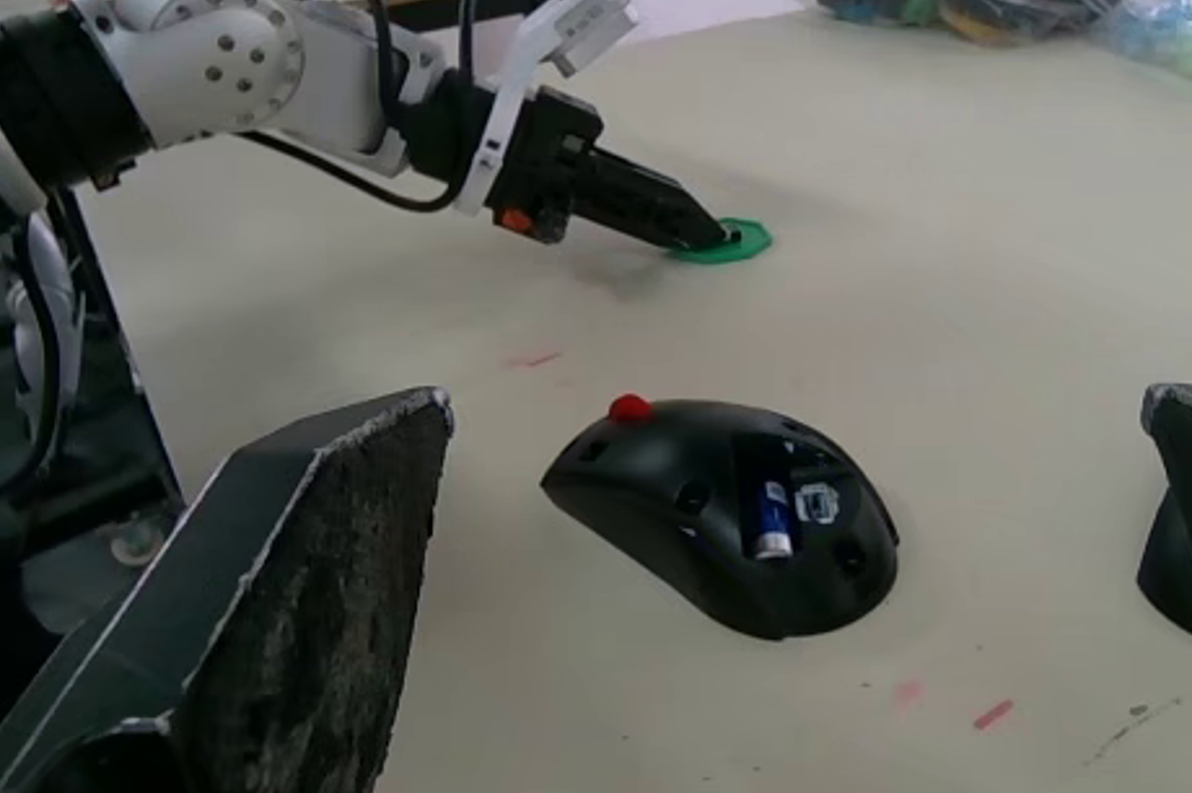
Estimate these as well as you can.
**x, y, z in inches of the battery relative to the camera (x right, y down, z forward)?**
(0.7, 1.9, 10.0)

